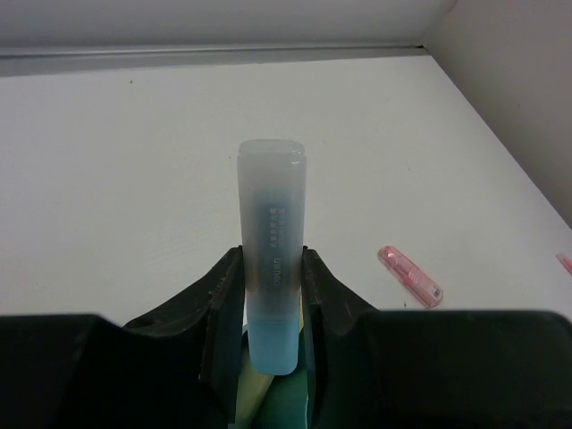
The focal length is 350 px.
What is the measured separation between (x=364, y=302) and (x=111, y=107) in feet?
1.179

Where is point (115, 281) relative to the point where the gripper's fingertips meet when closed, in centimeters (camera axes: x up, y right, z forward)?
(-3.5, -13.3, 13.1)

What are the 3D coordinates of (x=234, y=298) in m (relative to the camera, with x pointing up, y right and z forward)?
(-0.026, -0.017, 0.108)

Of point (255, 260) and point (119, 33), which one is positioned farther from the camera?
point (119, 33)

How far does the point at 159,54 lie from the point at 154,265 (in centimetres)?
27.1

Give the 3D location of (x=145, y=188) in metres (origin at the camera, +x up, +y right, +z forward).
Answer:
(0.025, -0.136, 0.328)

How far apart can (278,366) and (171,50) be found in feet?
1.349

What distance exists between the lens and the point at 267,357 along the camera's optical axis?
0.520 feet

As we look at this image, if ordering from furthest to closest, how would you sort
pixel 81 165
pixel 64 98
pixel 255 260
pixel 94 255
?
pixel 64 98
pixel 81 165
pixel 94 255
pixel 255 260

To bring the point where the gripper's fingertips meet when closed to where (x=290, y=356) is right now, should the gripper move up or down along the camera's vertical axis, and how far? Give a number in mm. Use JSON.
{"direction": "down", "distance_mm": 47}

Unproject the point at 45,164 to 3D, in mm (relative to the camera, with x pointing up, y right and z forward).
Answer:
(44, -213, 303)

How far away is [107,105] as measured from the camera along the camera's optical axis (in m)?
0.357

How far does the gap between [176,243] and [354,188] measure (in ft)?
0.741

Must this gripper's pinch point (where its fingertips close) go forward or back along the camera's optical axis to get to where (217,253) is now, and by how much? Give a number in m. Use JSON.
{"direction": "forward", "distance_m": 0.176}

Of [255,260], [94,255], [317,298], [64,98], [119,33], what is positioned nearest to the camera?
[317,298]

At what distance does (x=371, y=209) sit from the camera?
42.8 centimetres

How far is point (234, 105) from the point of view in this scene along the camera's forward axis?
0.425 m

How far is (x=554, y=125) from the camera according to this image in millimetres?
624

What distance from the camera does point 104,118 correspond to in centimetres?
34.7

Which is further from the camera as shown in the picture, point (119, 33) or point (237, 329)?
point (119, 33)

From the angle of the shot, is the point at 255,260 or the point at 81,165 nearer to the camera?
the point at 255,260

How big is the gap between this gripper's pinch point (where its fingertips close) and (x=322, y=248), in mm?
228

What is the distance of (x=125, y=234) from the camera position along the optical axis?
0.987 ft

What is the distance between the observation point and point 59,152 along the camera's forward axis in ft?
1.027

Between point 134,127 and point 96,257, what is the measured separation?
0.144 m

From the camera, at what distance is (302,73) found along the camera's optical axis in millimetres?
507

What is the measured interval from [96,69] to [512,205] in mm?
608
